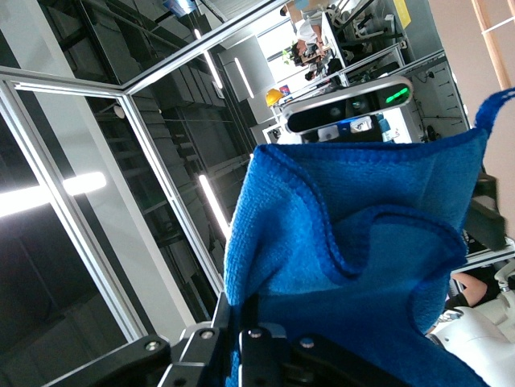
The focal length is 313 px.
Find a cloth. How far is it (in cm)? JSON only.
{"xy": [362, 241], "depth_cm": 12.7}
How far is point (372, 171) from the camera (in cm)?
12.6
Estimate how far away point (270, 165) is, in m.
0.117
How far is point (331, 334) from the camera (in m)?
0.146
